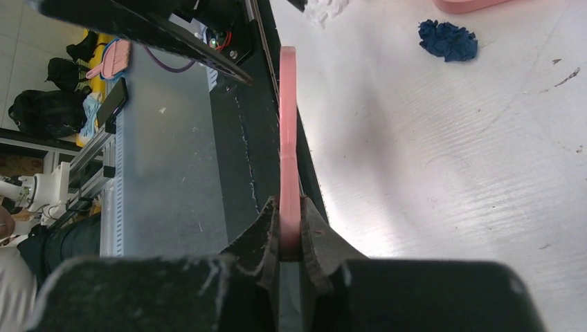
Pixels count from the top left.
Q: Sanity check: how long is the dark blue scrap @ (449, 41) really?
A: Approx. 4.9 centimetres.
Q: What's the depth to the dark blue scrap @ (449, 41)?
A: Approx. 26.7 centimetres.
